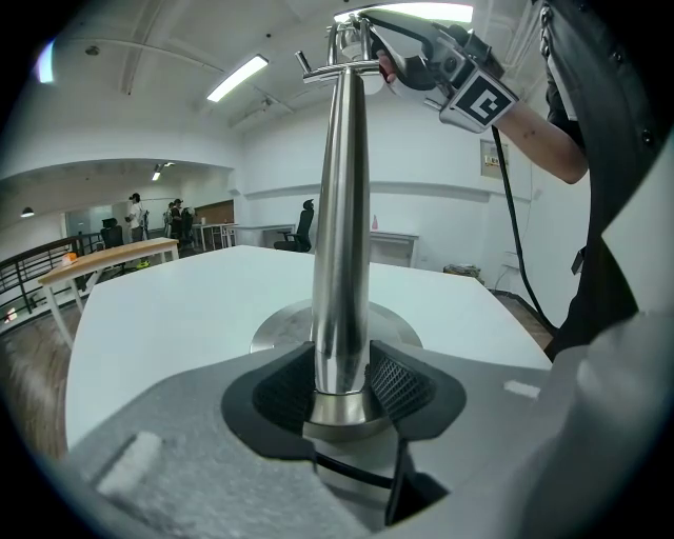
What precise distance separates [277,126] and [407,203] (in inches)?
115.26

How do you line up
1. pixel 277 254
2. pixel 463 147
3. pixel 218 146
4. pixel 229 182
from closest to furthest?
pixel 277 254
pixel 463 147
pixel 218 146
pixel 229 182

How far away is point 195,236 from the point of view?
12.410 feet

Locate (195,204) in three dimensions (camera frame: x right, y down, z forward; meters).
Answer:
(-4.786, -2.001, 4.044)

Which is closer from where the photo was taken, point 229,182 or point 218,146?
point 218,146

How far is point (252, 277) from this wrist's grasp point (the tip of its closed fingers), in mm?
297

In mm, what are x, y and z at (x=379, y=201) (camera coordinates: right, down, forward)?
(625, -963, 2290)

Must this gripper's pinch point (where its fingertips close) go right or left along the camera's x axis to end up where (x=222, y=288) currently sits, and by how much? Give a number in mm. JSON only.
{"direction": "left", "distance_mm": 232}

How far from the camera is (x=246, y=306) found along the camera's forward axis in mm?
220

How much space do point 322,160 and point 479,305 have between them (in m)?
2.871

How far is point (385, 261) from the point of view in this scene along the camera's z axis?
251.2 centimetres

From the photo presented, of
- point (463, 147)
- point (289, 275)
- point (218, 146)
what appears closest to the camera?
point (289, 275)

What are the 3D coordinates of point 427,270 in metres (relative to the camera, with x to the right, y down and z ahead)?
(1.371, 0.086, 2.277)

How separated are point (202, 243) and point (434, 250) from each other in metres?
5.335

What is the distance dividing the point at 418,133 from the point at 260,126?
3167mm

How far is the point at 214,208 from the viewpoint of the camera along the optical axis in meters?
3.745

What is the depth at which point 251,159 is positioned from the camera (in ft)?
9.520

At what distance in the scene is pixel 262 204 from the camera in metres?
3.182

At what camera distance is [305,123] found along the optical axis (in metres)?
2.264

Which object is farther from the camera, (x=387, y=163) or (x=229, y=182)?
(x=229, y=182)

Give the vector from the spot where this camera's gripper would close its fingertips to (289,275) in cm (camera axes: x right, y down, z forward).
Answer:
(-11.9, -2.9, 23.6)

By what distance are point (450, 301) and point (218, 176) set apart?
17.192 ft

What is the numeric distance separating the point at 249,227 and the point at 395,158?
246.2 cm

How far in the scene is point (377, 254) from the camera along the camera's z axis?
2529 millimetres

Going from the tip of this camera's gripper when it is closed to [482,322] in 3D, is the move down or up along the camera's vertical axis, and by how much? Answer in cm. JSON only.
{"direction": "down", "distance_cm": 3.1}

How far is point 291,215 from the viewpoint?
2.968 meters

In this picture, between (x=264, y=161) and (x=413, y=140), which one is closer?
(x=413, y=140)
